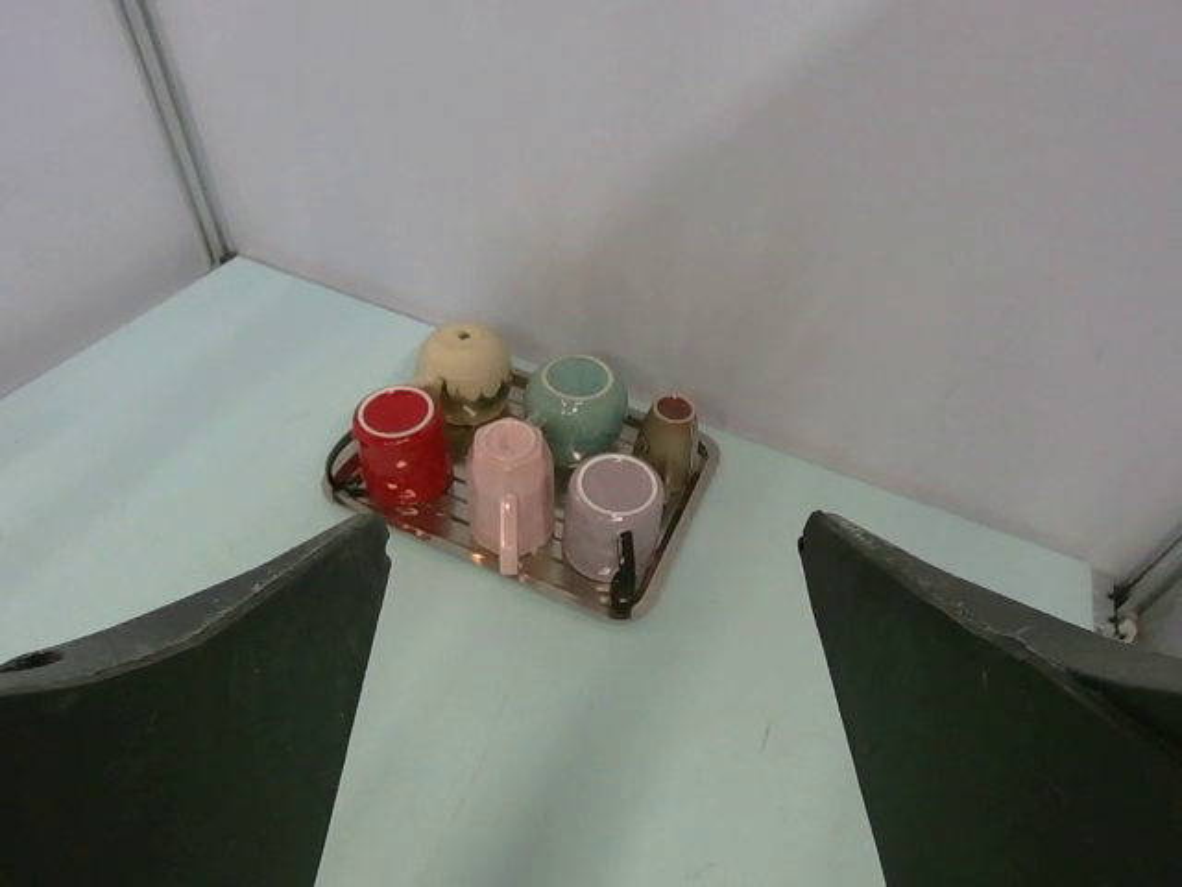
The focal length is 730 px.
(1) On which side should I place a label so it sits over the red mug, left or right?
Solution: left
(2) If the red mug had to be moved to sit on the centre marker, should it go left or right?
Solution: right
